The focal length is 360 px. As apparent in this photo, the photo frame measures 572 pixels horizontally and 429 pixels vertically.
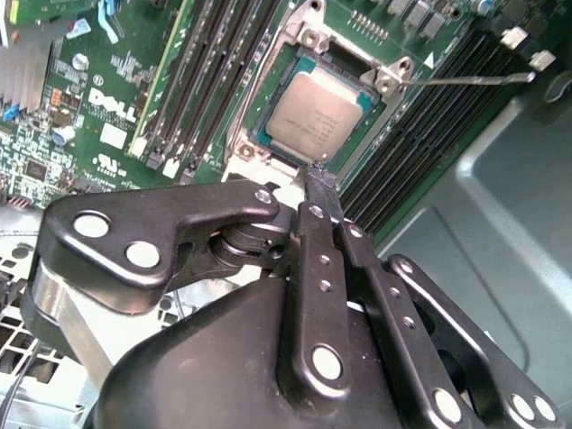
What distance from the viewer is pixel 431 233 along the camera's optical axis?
0.704ft

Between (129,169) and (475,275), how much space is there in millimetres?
204

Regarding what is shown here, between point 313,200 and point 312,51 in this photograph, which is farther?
point 312,51

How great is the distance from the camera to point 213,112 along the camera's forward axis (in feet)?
0.648

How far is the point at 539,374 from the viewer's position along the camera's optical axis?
0.429 feet

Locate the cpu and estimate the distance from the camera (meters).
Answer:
(315,114), 0.193 meters

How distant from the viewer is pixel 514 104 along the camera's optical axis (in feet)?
0.656

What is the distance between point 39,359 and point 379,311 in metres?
0.238

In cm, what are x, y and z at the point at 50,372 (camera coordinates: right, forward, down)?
(-14.9, 22.4, 10.0)

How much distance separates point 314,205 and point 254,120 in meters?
0.097

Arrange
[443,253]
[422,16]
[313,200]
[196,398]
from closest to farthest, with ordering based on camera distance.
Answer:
[196,398]
[313,200]
[422,16]
[443,253]

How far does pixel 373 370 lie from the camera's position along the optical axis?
7.7cm

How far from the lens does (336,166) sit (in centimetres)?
22.0

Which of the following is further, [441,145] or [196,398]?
[441,145]

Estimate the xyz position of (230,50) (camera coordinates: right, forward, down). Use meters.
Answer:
(-0.028, 0.179, -0.083)

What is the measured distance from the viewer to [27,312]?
0.257ft

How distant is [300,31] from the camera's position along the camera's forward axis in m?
0.173

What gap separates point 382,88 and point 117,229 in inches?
6.32
